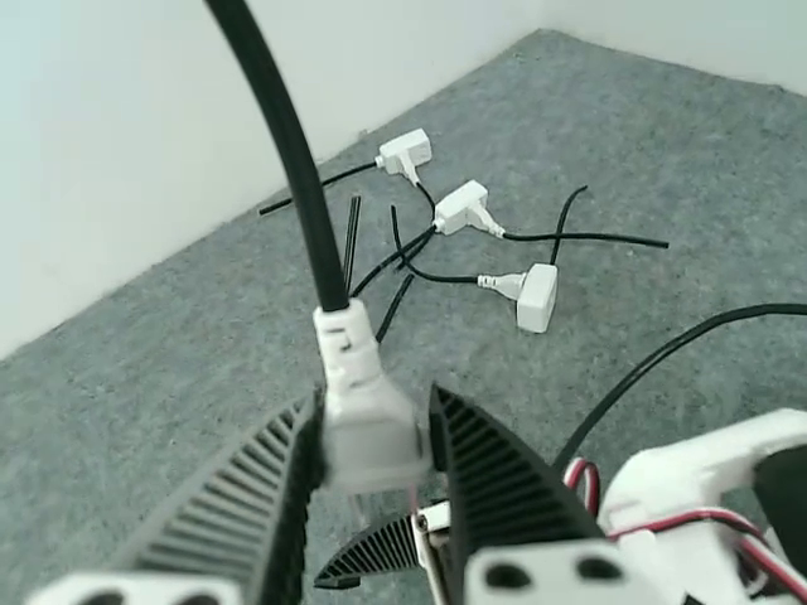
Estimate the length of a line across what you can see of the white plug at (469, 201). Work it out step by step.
True span: about 4.0 cm
Edge pixels: (468, 224), (470, 180)
Apparent span = sqrt((470 - 468)^2 + (224 - 180)^2) = 44 px
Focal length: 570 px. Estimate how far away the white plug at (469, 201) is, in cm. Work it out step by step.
Depth = focal length * true span / apparent span = 570 * 4.0 / 44 = 51.8 cm
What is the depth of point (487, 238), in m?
0.505
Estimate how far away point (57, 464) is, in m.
0.406
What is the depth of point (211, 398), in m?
0.427
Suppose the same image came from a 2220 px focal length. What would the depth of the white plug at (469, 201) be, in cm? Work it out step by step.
Depth = focal length * true span / apparent span = 2220 * 4.0 / 44 = 201.8 cm
